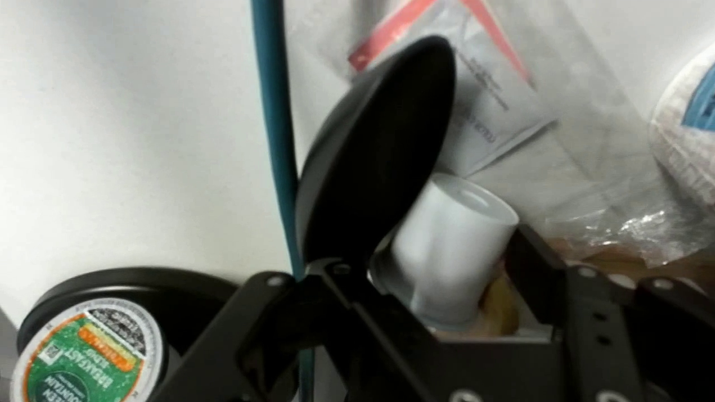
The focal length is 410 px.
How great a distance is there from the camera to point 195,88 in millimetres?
150

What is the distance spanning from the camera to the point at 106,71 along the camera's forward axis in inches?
5.75

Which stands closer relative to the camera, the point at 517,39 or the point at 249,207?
the point at 517,39

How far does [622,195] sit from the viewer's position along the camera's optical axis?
180 mm

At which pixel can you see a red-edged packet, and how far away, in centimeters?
(482, 105), 15.1 centimeters

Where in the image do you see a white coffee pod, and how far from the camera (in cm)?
(457, 247), 14.6 cm

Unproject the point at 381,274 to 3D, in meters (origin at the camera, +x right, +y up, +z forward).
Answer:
(0.009, -0.028, 0.158)

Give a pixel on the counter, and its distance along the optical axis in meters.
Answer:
[139,156], 0.166 meters

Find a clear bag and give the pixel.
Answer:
(583, 134)

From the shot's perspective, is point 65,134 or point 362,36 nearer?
point 362,36

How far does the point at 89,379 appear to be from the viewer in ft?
0.484

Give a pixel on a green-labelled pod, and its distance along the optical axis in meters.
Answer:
(83, 364), 0.150 meters

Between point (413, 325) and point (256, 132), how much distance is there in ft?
0.334

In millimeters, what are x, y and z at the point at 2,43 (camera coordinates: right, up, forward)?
(-119, 53, 140)

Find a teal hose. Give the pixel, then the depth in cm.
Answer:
(274,112), 13.7 cm

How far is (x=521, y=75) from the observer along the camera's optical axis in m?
0.145

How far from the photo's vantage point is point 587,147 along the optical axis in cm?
16.6

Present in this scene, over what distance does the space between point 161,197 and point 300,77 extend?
82 millimetres

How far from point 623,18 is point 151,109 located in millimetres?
168

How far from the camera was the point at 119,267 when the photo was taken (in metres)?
0.200

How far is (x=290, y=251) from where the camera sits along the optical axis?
0.624ft

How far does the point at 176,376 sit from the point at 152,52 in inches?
4.35

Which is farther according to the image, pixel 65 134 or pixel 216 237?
pixel 216 237
